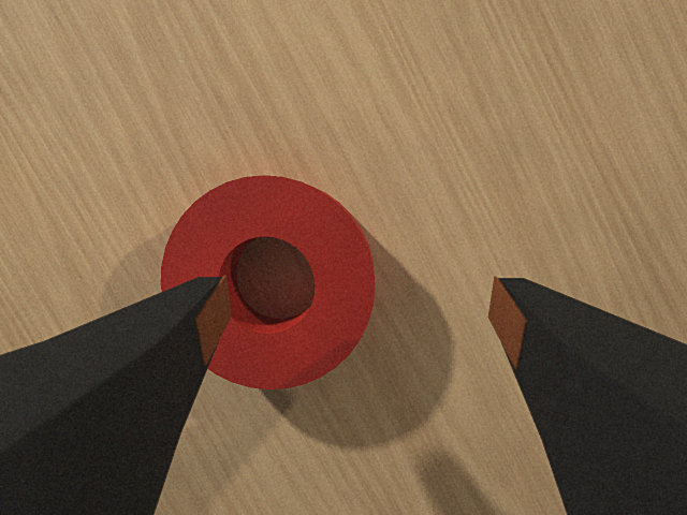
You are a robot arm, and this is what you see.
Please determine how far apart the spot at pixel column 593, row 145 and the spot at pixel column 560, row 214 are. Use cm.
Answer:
Just about 2.5 centimeters.
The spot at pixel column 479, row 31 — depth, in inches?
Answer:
It's 5.5 inches away.
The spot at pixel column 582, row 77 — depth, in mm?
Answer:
Estimated at 140 millimeters.
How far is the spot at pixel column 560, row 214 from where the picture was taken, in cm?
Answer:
Depth: 14.5 centimeters.
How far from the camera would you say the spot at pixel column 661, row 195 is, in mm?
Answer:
About 142 millimeters.
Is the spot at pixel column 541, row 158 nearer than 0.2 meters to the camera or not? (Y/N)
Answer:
Y
